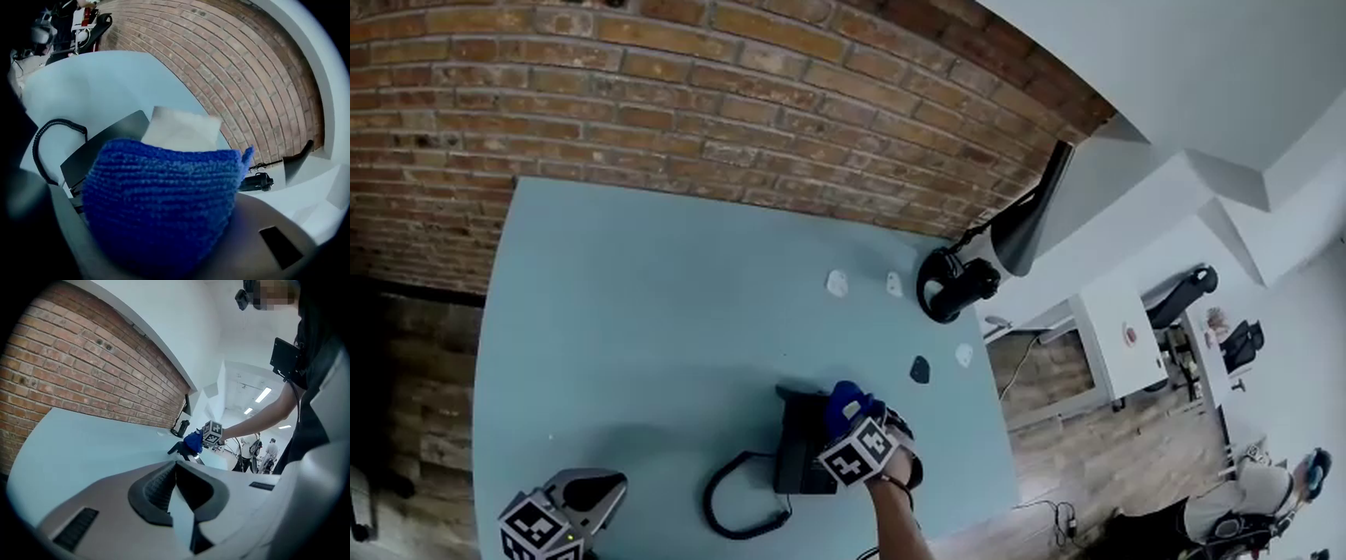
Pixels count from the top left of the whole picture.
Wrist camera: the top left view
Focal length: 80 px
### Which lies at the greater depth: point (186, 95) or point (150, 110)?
Point (186, 95).

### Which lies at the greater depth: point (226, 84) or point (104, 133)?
Point (226, 84).

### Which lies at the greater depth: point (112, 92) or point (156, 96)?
Point (156, 96).

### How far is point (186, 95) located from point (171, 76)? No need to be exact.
18 centimetres.

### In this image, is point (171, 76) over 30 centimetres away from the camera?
Yes.

